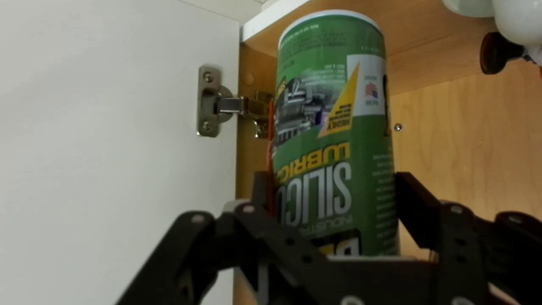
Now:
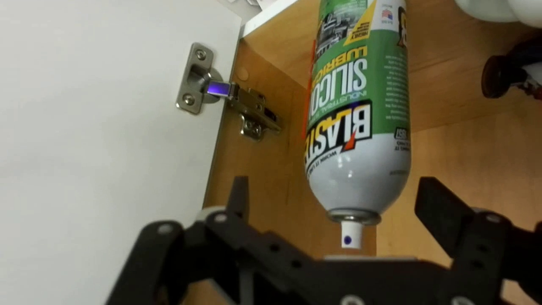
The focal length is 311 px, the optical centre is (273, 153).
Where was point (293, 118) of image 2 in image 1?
hidden
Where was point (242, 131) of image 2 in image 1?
[256, 135]
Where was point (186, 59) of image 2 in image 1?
[196, 86]
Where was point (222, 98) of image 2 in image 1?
[234, 113]
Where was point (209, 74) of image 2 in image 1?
[219, 93]
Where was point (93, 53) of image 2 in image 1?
[120, 110]
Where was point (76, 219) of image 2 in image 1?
[144, 251]
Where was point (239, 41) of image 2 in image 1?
[240, 46]
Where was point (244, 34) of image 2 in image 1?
[243, 38]
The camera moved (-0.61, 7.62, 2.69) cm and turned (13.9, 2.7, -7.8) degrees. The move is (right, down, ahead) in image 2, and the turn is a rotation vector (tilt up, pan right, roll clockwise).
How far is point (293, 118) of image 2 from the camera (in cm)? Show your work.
In image 1: hidden, so can't triangulate
Depth by eye ≈ 34.8 cm
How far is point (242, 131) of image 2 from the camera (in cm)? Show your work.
In image 1: (256, 135)
Lens distortion: small
With the camera's turn undone = (256, 135) rotated by (-13.9, -2.7, 7.8) degrees = (238, 208)
Disparity in y = 208 − 131 = 77 px
Pixels from centre = 208 − 153 = 55 px
Depth = (focal length × move down − pixels from centre × move ahead) / disparity = (311 × 7.62 − 55 × 2.69) / 77 = (2369.82 − 147.95) / 77 = 2221.87 / 77 = 28.9 cm
